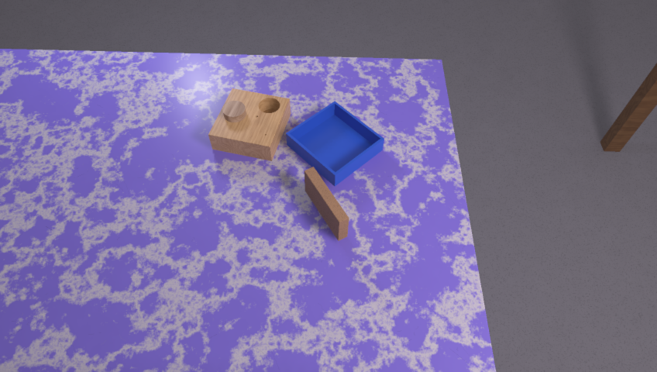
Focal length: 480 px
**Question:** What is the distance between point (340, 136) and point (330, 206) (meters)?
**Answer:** 0.268 meters

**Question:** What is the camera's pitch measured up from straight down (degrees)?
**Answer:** 36°

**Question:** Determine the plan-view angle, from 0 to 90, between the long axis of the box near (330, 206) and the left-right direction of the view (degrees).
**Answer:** 60°

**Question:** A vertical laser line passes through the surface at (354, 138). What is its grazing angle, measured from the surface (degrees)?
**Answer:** 90°

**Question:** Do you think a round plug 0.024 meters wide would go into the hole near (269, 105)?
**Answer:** yes

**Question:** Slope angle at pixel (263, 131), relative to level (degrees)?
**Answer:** 0°

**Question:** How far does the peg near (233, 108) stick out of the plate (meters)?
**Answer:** 0.020 meters

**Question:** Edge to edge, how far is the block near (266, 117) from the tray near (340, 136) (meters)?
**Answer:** 0.020 meters

